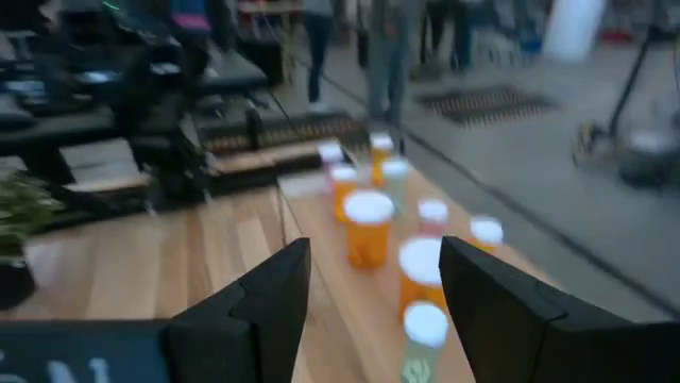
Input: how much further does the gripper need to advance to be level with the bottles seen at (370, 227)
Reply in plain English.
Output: The along-axis distance from the fingertips to the bottles seen at (370, 227) works out to 18.1 centimeters.
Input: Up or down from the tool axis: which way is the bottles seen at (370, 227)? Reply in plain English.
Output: To aim directly at the bottles seen at (370, 227), the end effector must shift, in its own frame, down.
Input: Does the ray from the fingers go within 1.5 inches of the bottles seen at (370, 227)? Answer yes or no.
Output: no
